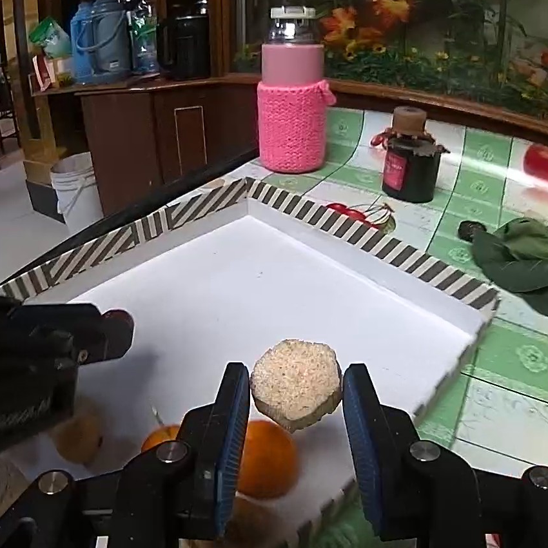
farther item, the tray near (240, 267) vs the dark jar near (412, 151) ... The dark jar
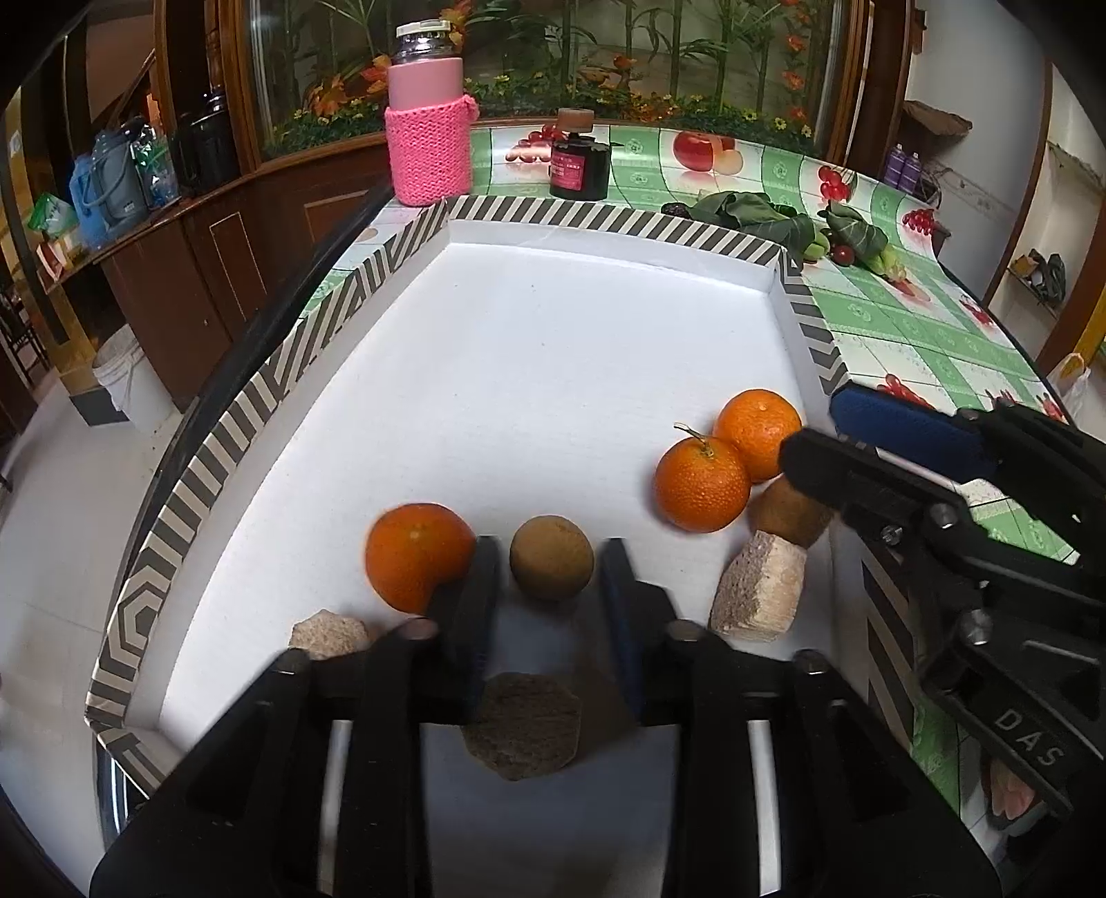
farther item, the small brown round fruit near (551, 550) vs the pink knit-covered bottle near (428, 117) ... The pink knit-covered bottle
